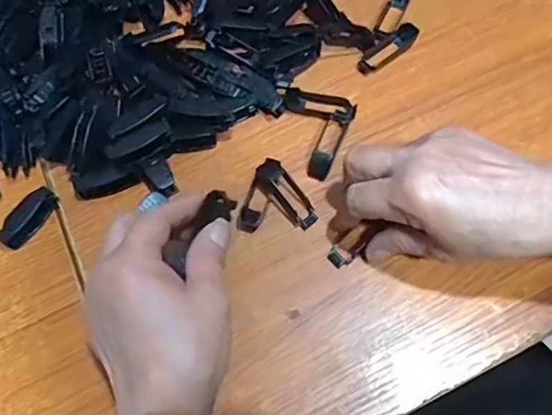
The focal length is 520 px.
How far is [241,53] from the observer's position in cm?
42.0

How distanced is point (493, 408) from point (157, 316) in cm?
32.3

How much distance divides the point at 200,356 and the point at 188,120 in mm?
188

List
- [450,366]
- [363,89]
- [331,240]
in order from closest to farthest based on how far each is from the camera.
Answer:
[450,366] < [331,240] < [363,89]

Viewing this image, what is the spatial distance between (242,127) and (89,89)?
4.63 inches

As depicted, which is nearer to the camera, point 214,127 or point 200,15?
point 214,127

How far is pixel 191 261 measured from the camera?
30.1 centimetres

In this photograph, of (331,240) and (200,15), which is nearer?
(331,240)

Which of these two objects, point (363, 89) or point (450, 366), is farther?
point (363, 89)

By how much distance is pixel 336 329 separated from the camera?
0.35m

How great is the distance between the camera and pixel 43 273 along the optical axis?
0.37m

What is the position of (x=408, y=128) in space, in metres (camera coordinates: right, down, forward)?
(0.103, -0.061, 0.405)

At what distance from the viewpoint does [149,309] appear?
262 mm

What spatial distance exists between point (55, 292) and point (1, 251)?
57mm

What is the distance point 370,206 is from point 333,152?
0.09m

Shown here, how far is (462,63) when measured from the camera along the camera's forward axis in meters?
0.42

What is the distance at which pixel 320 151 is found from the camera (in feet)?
1.27

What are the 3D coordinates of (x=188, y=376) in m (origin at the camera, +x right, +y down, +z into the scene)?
(-0.043, 0.083, 0.257)

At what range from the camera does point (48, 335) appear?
35.2cm

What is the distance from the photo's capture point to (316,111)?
40.9 centimetres

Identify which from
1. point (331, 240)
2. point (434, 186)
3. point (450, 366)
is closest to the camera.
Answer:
point (434, 186)

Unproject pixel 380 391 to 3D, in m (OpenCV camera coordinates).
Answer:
(0.066, 0.116, 0.329)

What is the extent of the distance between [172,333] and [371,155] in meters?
0.16
